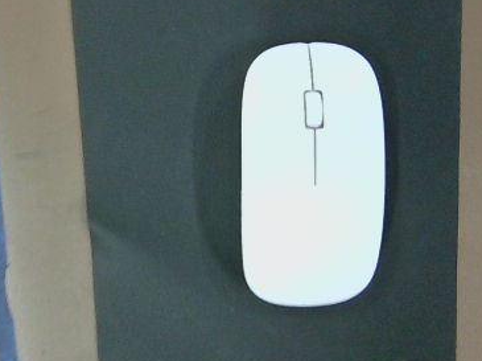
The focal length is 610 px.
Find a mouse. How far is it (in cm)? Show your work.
Pixel: (313, 130)
Opposite edges: (312, 42), (312, 306)
Size in the image = 306 - 42 = 264 px
Physical size ≈ 11.1 cm
Distance = focal length × physical size / size in the image = 610 × 11.1 / 264 = 25.6 cm
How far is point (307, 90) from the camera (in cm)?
24.6
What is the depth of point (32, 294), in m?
0.281
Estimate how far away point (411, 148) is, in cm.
26.8
